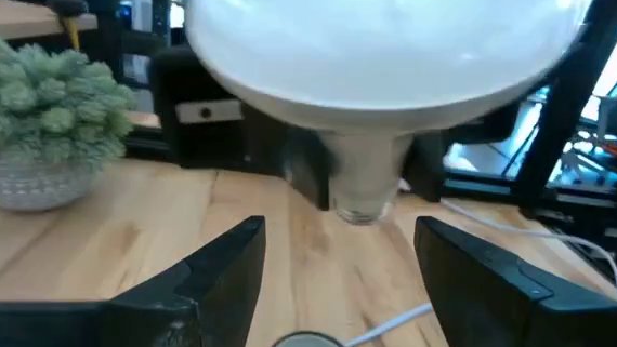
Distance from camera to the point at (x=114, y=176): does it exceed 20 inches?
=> No.
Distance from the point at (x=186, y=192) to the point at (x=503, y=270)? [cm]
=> ~38.6 centimetres.
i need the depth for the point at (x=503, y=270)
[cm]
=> ~6.9 centimetres.
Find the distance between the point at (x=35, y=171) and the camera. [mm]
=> ~299 millimetres.
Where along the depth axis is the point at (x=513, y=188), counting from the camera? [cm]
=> ~51.3 centimetres.
